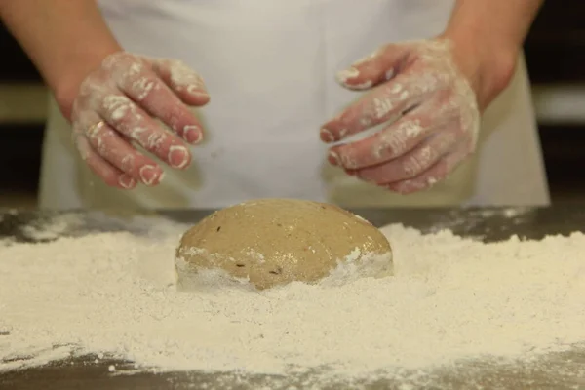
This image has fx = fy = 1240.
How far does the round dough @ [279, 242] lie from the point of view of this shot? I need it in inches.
47.0 inches
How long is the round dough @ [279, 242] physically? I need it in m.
0.200 metres
